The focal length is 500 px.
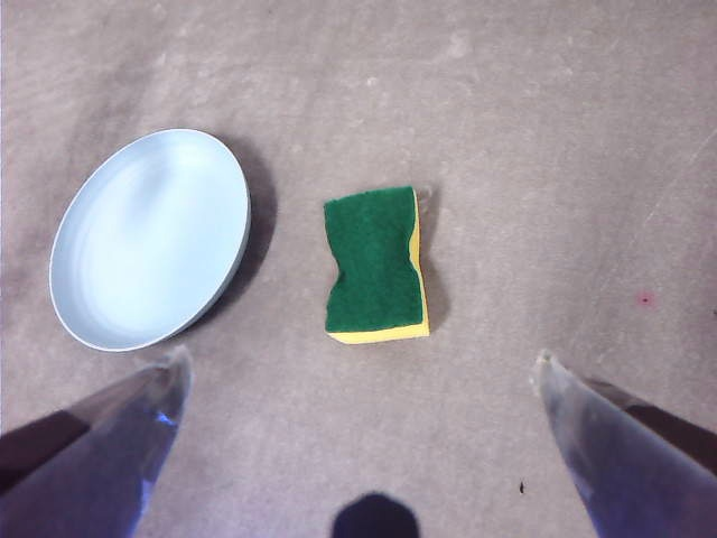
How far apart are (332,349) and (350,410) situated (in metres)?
0.045

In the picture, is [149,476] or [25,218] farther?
[25,218]

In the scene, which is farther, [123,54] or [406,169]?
[123,54]

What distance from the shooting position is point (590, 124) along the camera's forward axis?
1.158 ft

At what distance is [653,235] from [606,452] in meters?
0.260

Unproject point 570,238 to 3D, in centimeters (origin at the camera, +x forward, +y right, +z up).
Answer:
(33.1, 13.3, 1.9)

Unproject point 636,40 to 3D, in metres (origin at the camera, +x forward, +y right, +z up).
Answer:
(0.363, 0.193, 0.162)

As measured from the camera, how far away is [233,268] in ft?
1.259

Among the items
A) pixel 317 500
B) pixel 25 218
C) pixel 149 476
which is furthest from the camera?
pixel 25 218

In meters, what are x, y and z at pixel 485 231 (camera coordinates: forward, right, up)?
(0.353, 0.083, 0.025)

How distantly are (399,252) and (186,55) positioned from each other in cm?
35.3

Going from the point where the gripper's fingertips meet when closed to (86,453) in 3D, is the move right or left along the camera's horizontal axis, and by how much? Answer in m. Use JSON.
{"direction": "left", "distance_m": 0.046}

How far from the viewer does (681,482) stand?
0.259 ft

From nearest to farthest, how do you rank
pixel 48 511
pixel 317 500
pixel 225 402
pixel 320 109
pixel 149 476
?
pixel 48 511 → pixel 149 476 → pixel 317 500 → pixel 225 402 → pixel 320 109

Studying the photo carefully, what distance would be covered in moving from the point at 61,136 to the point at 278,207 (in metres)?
0.306

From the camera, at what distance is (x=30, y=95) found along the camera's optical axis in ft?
1.972

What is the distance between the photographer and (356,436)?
1.100 feet

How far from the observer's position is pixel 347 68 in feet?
1.469

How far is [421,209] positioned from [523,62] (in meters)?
0.139

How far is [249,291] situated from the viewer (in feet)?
1.323

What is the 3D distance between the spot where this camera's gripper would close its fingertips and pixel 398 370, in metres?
0.213

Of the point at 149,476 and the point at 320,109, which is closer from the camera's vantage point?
the point at 149,476

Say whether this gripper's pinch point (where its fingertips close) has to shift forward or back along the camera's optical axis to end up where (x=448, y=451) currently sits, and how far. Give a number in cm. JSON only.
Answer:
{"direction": "forward", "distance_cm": 17.9}

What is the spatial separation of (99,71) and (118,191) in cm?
19.4

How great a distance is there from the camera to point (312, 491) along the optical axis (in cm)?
33.3

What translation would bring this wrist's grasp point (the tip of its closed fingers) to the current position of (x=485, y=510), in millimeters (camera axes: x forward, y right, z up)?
(162, 69, -116)

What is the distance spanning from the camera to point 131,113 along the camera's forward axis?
0.527 m
